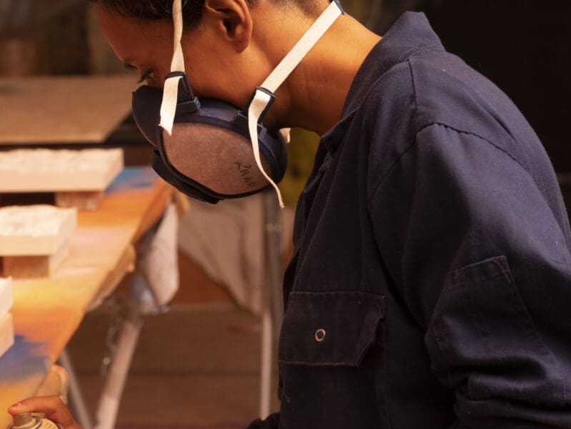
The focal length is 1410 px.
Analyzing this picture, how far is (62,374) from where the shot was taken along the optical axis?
1808mm

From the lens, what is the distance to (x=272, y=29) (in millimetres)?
1277

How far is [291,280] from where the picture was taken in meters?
1.30

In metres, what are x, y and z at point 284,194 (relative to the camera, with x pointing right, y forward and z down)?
(-0.01, 4.85, -0.07)

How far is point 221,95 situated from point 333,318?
254 mm

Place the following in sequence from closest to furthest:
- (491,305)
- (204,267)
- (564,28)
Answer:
(491,305) → (204,267) → (564,28)

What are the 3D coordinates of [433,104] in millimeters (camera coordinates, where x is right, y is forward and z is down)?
(115, 1114, -86)

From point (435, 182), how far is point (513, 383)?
0.16 metres

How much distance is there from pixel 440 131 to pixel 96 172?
1.51 m

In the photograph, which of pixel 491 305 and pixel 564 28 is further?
pixel 564 28

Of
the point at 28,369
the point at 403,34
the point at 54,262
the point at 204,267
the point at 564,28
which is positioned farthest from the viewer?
the point at 564,28

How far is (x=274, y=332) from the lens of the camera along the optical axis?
4.00 meters

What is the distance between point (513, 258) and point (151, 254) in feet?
6.32

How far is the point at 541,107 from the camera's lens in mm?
8019

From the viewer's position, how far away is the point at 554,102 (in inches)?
315

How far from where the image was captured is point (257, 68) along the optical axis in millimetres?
1288

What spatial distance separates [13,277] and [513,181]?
1166mm

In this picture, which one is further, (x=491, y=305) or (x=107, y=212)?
(x=107, y=212)

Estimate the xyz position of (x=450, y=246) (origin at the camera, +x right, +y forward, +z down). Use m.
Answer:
(0.12, 1.08, 0.02)

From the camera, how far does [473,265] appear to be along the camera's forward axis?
106cm

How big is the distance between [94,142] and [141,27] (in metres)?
2.17

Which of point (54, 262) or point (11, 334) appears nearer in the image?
point (11, 334)

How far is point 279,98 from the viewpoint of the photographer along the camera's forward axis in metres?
1.31
